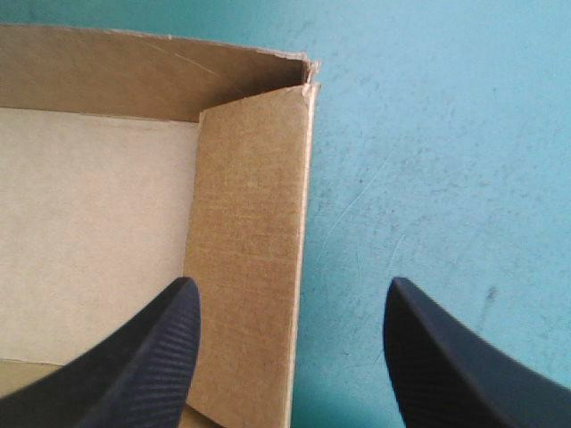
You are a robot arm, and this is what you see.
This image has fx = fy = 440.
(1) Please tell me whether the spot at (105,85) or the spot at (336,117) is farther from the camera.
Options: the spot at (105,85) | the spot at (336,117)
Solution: the spot at (336,117)
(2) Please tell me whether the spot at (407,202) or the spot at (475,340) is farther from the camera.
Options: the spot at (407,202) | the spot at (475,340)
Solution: the spot at (407,202)
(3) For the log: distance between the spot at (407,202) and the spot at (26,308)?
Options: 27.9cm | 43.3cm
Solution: 27.9cm
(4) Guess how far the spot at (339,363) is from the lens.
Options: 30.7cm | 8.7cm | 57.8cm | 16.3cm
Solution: 30.7cm
